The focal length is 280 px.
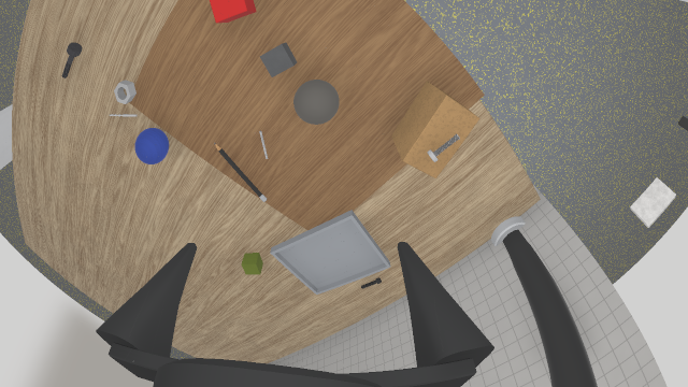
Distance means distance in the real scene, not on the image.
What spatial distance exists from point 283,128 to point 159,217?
32.6 cm

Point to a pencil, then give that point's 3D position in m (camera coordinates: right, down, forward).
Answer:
(240, 172), at (-0.160, -0.032, 0.411)

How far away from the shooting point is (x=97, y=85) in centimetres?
31.5

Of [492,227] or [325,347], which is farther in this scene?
[325,347]

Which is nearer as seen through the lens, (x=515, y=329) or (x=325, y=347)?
(x=515, y=329)

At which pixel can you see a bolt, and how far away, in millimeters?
(442,147), 305 millimeters

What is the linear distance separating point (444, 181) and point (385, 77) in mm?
196

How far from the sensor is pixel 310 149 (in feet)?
1.318

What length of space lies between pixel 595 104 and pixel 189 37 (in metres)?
2.018

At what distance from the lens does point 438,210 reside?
18.58 inches

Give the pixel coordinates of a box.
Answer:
(432,129)

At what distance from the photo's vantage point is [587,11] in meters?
0.878

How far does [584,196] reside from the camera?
158.4cm

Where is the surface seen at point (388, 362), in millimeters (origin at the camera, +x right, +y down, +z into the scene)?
(97, 368, 526)

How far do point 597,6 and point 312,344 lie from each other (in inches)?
84.27

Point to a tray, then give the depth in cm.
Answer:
(332, 254), 51.9 cm

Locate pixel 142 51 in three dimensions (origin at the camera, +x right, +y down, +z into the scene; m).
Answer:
(-0.296, -0.209, 0.298)

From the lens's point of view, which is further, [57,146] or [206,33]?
[57,146]

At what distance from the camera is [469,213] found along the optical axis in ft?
1.569

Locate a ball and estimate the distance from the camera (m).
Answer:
(316, 101), 0.306 m

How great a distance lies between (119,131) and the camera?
366mm

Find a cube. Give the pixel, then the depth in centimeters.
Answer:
(278,59), 29.9 centimeters

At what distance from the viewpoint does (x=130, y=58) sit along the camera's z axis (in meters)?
0.301
